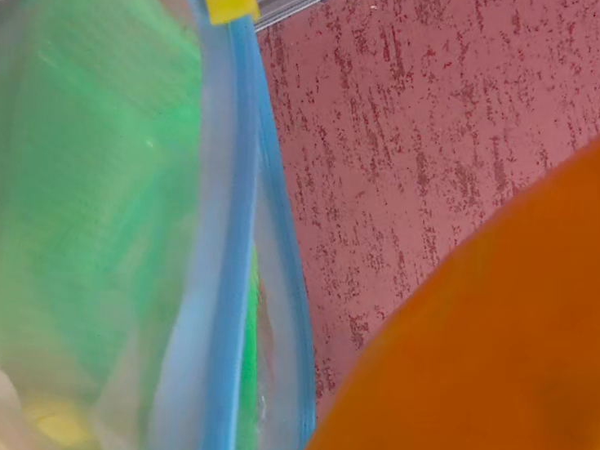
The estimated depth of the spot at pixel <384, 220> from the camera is 28.2 in.
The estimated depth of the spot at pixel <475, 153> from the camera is 26.6 in.
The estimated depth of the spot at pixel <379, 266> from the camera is 28.3 in.
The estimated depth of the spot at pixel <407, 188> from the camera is 27.7 in.
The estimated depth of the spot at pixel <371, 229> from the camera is 28.4 in.
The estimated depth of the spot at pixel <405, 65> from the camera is 27.7 in.
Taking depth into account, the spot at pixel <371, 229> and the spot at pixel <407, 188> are 2.5 in apart.
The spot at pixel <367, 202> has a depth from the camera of 28.5 in.
